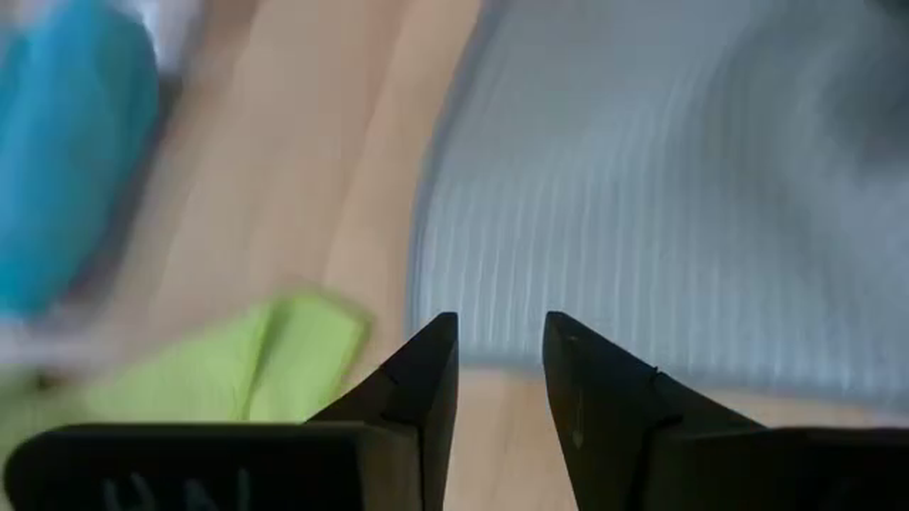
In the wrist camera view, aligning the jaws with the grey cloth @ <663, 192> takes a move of 7 centimetres right and 2 centimetres up.
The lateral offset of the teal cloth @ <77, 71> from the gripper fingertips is 20 centimetres left.
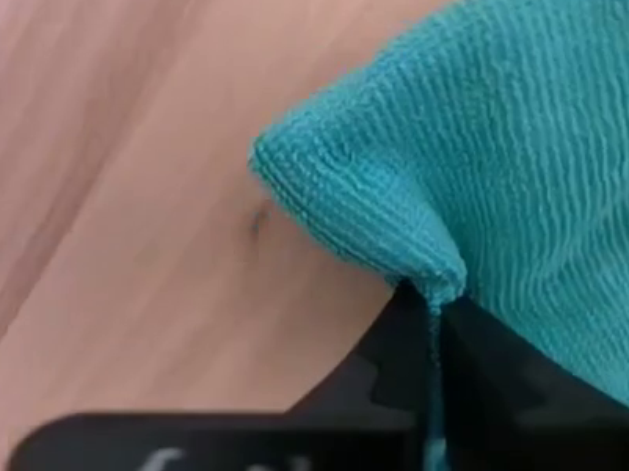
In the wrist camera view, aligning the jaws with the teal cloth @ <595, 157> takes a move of 3 centimetres right and 3 centimetres up.
